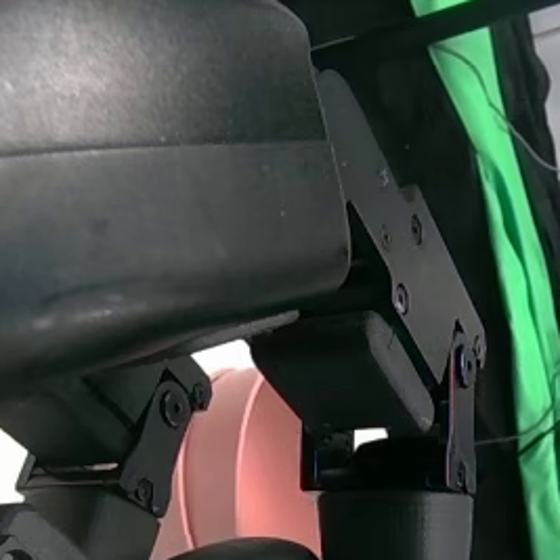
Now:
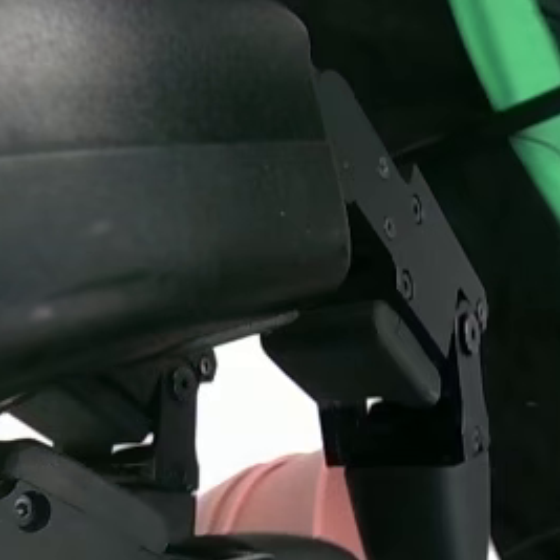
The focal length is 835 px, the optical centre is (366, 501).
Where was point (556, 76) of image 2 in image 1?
out of view
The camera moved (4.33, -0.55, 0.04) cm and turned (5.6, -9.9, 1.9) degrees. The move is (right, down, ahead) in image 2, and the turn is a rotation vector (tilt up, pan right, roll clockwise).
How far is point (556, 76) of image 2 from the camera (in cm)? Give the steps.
Match in image 1: out of view, so can't triangulate
Depth by eye ≈ 84.5 cm
